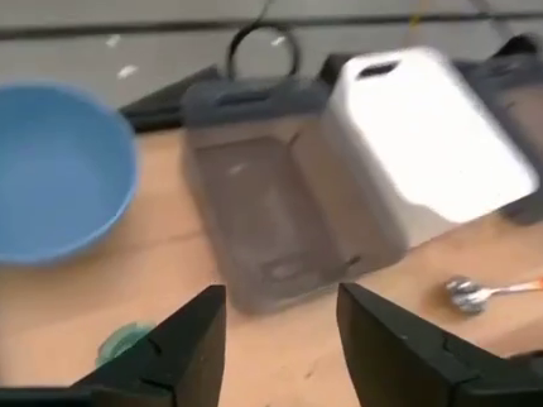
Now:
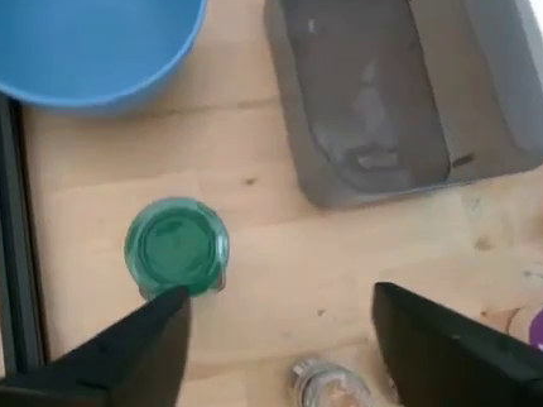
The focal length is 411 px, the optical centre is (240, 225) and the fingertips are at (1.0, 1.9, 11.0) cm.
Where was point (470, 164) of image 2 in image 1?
[359, 263]
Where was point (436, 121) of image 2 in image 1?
[327, 234]
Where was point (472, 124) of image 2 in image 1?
[355, 233]
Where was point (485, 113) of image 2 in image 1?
[359, 224]
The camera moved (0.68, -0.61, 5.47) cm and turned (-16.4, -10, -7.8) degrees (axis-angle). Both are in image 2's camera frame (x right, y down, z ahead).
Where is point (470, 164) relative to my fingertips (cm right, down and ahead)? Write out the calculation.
In image 1: (359, 263)
Lens distortion: small, but the point shifts too little to triangulate reliably
Depth ≈ 29.9 cm
Right of the camera ≈ 16.9 cm
Down from the camera ≈ -4.5 cm
Offset = (right, down, depth) − fingertips = (16.9, -4.5, 29.9) − (1.0, 1.9, 11.0) = (15.9, -6.4, 18.9) cm
Between the fingers? no
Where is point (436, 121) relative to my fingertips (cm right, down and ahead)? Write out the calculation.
In image 1: (327, 234)
Lens distortion: small, but the point shifts too little to triangulate reliably
Depth ≈ 31.6 cm
Right of the camera = (x − centre x) × depth / focal length = (436 − 240) × 31.6 / 411 = 15.1 cm
Down from the camera = (y − centre y) × depth / focal length = (121 − 225) × 31.6 / 411 = -8.0 cm
Offset = (right, down, depth) − fingertips = (15.1, -8.0, 31.6) − (1.0, 1.9, 11.0) = (14.1, -9.9, 20.6) cm
Between the fingers? no
